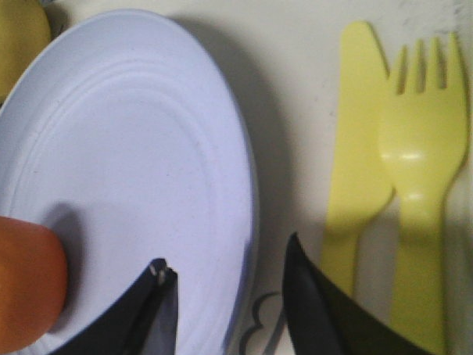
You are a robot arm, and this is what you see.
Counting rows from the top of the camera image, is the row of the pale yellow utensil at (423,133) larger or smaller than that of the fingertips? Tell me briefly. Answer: The row number is smaller for the pale yellow utensil at (423,133).
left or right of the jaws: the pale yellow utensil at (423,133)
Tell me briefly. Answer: Easy: right.
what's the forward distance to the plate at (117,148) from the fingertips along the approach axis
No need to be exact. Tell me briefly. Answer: 12 cm forward.
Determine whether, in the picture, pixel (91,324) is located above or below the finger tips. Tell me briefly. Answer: In the picture, pixel (91,324) is below the finger tips.
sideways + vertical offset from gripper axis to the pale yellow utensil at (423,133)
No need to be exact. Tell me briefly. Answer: The gripper should go 6 cm right and 4 cm up.
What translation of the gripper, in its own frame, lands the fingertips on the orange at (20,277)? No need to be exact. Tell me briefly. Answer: Go 10 cm left, 4 cm down and 6 cm forward.
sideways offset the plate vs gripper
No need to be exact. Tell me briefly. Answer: It comes to 6 cm left.
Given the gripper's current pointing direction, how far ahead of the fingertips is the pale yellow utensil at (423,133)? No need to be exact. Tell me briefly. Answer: 2 cm ahead.
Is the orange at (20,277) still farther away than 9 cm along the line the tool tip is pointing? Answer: No.
